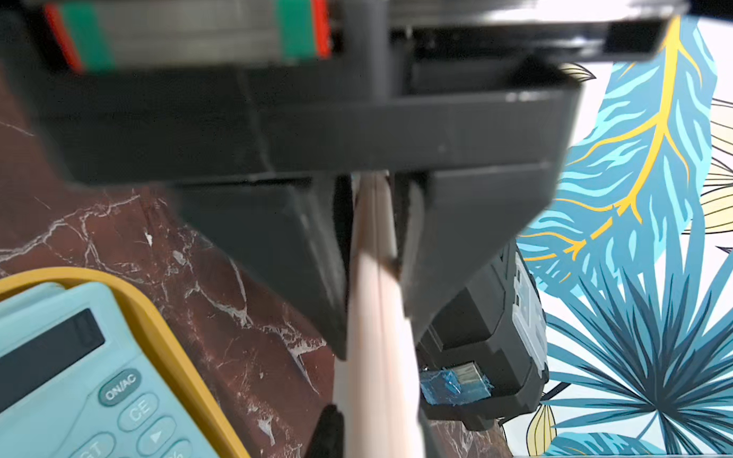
Input: distance from camera to the light blue calculator at pixel (x=42, y=430) in centimeters?
Output: 15.1 centimetres
Input: distance from camera to the spot at pixel (x=90, y=442) in centimeters?
Output: 16.0 centimetres
Input: distance from camera to the spot at pixel (x=0, y=287) in centimeters?
Output: 16.7 centimetres
Input: distance from camera to the spot at pixel (x=330, y=150) in centimeters?
Output: 4.7 centimetres
